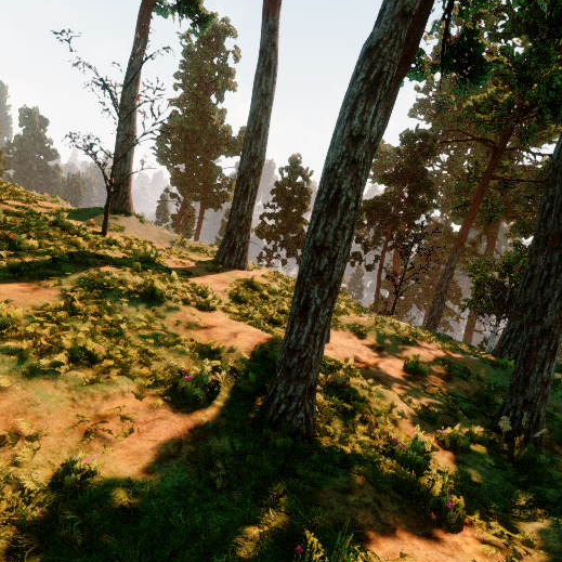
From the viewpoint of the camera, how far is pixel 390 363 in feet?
33.7

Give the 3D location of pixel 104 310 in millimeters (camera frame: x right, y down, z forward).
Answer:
(-3451, 585, 6611)

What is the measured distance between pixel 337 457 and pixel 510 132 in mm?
31859

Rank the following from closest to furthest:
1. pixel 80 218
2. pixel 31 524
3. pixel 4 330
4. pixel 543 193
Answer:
pixel 31 524 < pixel 4 330 < pixel 543 193 < pixel 80 218

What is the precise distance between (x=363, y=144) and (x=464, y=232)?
92.0 ft

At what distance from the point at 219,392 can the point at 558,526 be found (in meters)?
4.56

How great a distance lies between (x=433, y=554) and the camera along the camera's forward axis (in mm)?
3281

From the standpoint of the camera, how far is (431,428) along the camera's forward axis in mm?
6348

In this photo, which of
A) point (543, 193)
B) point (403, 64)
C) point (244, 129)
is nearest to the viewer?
point (403, 64)

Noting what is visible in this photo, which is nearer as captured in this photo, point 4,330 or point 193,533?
point 193,533

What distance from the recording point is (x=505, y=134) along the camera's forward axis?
28.1m

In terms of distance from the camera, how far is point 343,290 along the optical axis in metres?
65.8

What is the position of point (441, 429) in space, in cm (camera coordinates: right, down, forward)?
(304, 285, 658)

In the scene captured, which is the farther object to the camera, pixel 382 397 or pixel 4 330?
pixel 382 397

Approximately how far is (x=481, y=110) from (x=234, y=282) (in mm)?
27980

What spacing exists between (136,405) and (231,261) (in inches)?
425

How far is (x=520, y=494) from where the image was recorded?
4666 millimetres

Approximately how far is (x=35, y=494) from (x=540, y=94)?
31.7 meters

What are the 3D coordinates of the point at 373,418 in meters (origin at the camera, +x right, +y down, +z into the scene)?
(1.55, 2.35, 5.82)

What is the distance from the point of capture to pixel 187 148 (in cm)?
5411

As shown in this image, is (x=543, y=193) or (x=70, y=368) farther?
(x=543, y=193)

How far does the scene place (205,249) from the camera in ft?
58.6

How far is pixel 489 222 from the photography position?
32485mm
